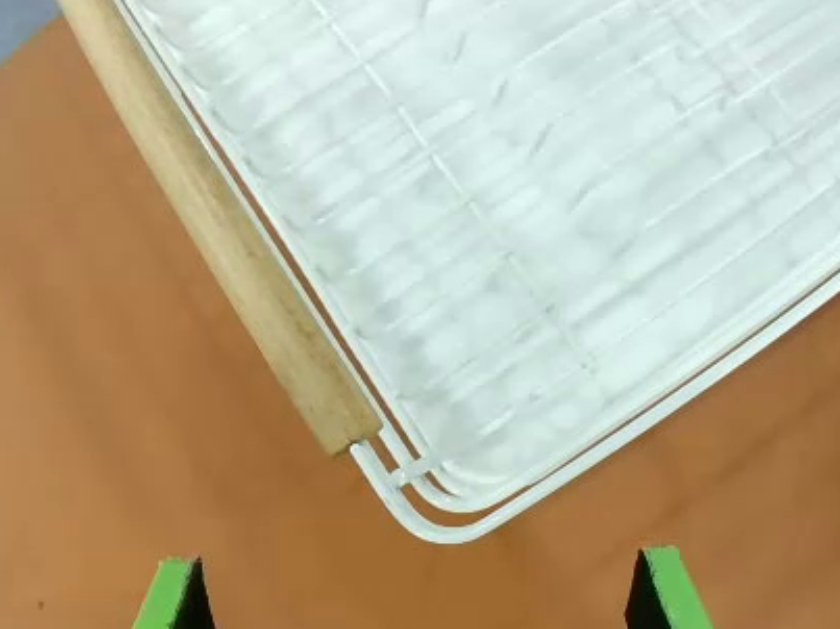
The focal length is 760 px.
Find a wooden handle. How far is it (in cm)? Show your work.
Location: (186, 188)
Edges: (150, 168), (198, 138)
Size in the image = sqrt((198 - 150)^2 + (168 - 138)^2) = 57 px
Real size ≈ 1.4 cm
Depth = focal length * real size / size in the image = 760 * 1.4 / 57 = 18.7 cm
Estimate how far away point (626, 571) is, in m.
0.283
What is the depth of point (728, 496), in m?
0.281
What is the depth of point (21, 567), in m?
0.314
